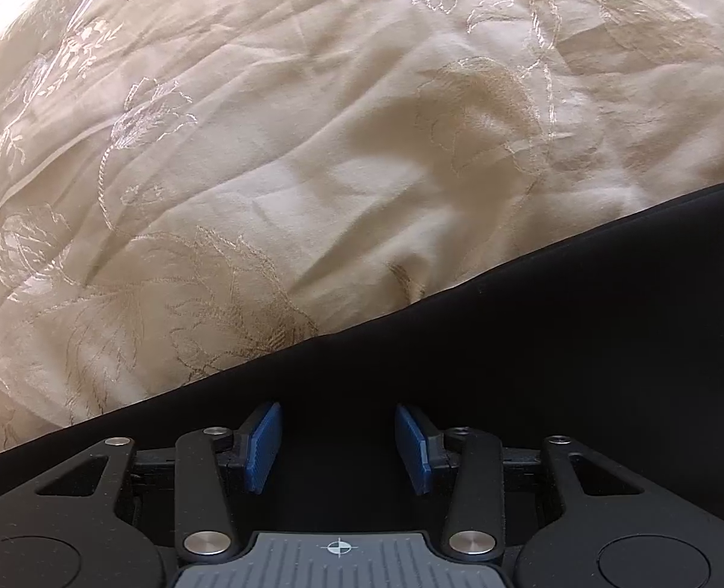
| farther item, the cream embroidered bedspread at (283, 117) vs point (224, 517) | The cream embroidered bedspread at (283, 117) |
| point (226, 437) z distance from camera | 9.7 cm |
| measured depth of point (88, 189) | 17.6 cm |
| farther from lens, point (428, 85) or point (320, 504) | Point (428, 85) |
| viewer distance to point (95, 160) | 17.9 cm |
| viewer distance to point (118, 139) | 17.9 cm |
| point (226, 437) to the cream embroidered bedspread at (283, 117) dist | 12.6 cm |
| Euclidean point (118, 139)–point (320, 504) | 18.2 cm |
